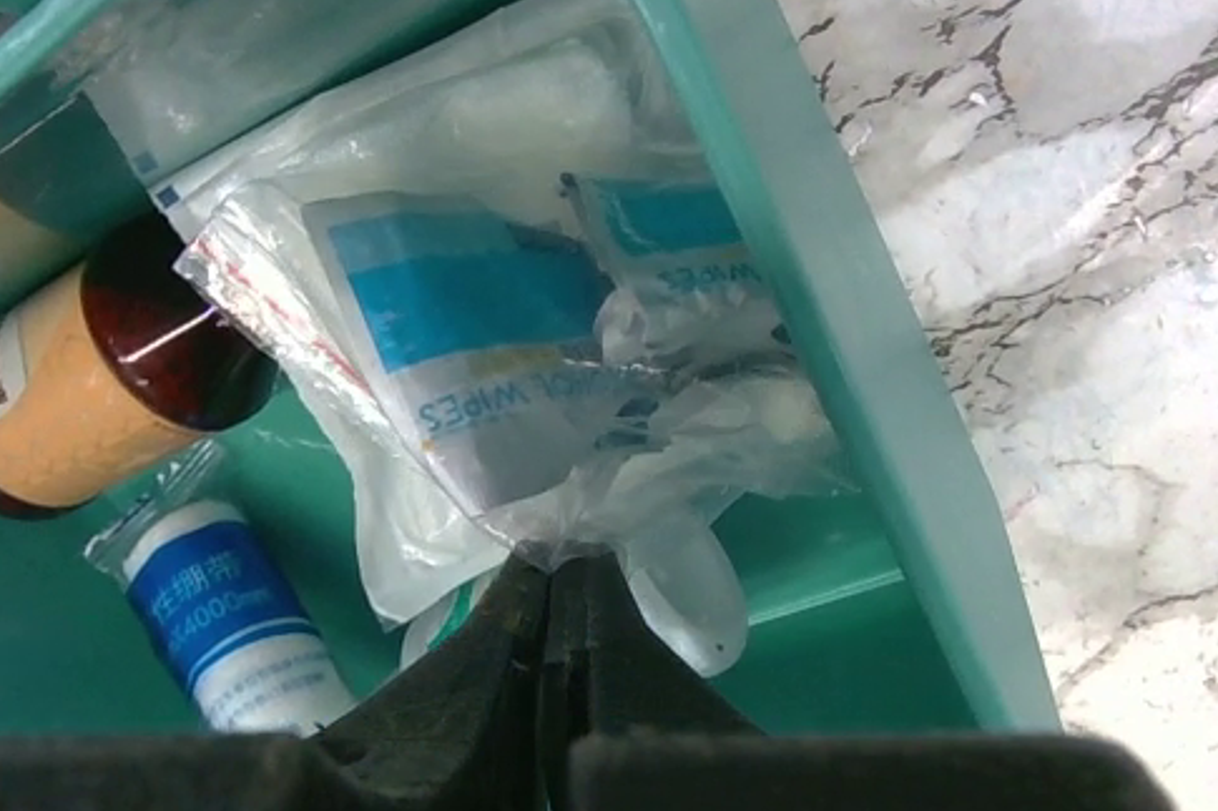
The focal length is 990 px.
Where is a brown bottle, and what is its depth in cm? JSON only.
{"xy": [111, 370], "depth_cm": 18.7}
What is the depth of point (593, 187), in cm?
16.2
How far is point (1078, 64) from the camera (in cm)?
17.0
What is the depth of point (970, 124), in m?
0.178
